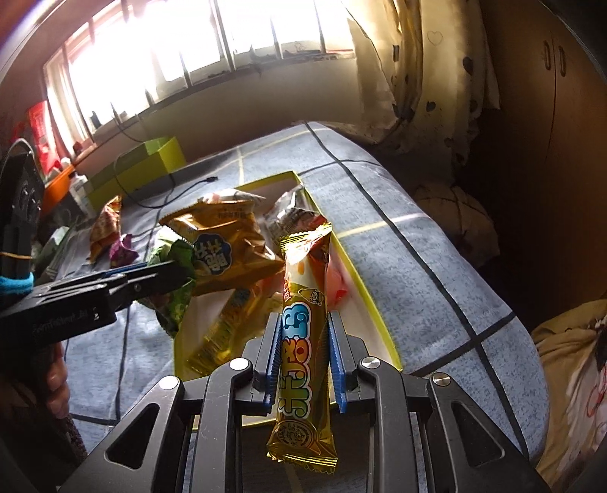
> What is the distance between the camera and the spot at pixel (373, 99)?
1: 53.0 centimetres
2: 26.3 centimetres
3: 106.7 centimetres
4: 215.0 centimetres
1: 53.0 centimetres
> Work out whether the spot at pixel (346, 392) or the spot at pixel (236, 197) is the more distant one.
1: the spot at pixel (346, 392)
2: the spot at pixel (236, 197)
2: the spot at pixel (236, 197)
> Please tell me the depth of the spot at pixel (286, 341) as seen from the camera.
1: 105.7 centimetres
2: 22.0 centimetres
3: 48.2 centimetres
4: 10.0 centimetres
4: 10.0 centimetres
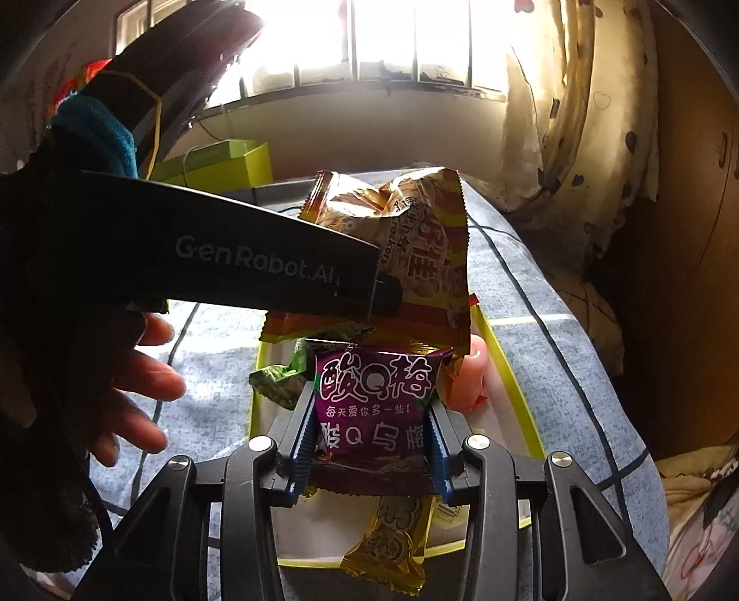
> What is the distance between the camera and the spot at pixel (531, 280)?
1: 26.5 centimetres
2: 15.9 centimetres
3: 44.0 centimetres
1: 26.5 centimetres
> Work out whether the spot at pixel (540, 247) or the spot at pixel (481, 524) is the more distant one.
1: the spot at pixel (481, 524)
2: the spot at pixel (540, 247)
2: the spot at pixel (540, 247)
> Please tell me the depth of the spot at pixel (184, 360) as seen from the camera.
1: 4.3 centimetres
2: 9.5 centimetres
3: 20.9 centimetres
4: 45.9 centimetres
3: 20.9 centimetres
